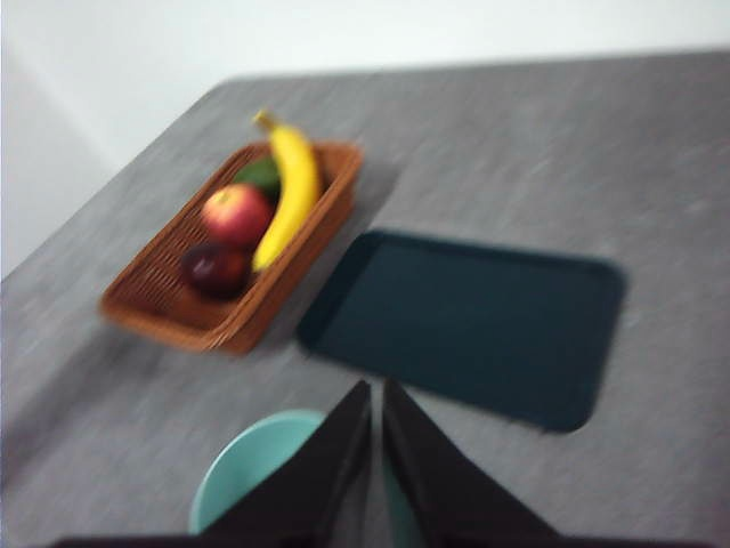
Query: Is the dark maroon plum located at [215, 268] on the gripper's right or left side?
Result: Left
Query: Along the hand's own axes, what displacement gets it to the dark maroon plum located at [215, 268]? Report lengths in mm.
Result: 160 millimeters left, 112 millimeters down, 380 millimeters forward
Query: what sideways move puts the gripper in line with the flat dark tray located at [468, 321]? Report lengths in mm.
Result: 81 millimeters right
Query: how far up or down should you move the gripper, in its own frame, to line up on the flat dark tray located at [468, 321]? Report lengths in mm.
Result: 128 millimeters down
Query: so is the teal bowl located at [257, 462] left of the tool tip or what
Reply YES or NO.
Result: YES
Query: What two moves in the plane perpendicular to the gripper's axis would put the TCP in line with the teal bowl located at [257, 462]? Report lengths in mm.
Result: 87 millimeters left, 196 millimeters down
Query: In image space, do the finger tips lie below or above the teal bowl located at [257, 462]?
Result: Above
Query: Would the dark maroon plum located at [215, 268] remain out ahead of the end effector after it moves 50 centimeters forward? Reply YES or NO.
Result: NO
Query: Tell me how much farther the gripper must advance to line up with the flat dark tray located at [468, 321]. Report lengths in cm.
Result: 29.5 centimeters
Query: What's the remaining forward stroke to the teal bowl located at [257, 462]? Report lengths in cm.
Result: 20.0 centimeters
